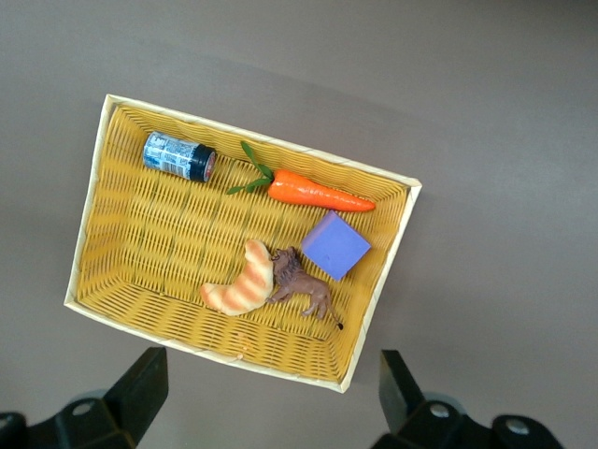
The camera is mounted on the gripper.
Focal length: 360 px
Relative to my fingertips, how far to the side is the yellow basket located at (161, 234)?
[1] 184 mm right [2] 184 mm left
2
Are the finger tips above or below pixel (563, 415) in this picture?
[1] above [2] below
1
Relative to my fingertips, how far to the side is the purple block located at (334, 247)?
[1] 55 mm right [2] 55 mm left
1
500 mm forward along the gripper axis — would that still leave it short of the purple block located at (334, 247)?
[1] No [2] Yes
1
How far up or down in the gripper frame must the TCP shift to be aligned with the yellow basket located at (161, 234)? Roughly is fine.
8 mm up.
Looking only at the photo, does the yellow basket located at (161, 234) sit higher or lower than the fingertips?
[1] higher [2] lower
1
